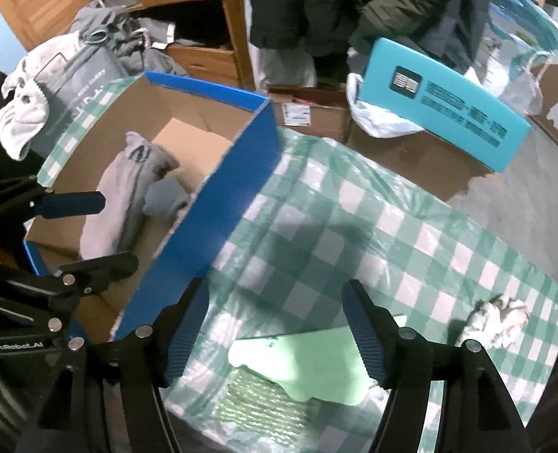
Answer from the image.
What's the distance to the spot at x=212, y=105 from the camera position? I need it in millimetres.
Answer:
271 mm
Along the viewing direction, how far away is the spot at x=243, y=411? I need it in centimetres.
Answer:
21.0 cm
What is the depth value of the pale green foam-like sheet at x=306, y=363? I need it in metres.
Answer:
0.244 m
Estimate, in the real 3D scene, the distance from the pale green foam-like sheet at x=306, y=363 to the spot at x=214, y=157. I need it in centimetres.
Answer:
28.9 cm
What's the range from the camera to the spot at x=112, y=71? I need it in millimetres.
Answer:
449 mm
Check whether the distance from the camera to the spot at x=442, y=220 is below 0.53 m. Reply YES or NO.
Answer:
YES
